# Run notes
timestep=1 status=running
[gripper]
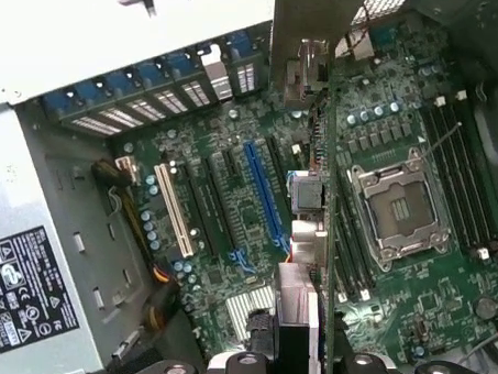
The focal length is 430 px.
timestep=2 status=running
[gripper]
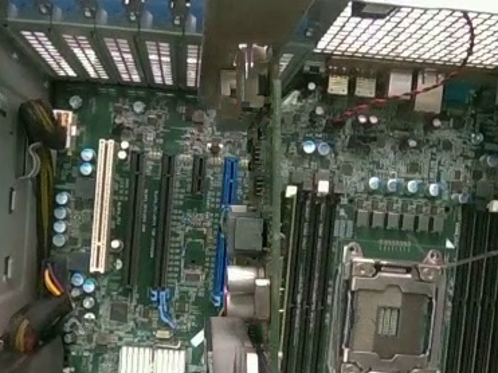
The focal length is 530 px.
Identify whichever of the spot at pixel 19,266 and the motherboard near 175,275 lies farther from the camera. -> That would be the motherboard near 175,275.
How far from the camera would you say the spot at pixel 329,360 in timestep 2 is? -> 35.3 cm from the camera.
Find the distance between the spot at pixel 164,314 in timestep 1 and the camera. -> About 33.3 cm.
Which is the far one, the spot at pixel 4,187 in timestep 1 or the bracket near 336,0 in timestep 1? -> It's the spot at pixel 4,187 in timestep 1.
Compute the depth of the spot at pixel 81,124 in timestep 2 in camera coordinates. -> Maybe 34.4 cm.
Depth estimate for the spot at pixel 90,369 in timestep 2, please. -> Approximately 33.4 cm.
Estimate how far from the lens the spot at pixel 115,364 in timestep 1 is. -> Around 26.5 cm.
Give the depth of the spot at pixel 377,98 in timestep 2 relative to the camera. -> 36.1 cm, roughly.
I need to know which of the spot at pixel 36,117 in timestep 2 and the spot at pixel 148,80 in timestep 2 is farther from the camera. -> The spot at pixel 148,80 in timestep 2 is further.
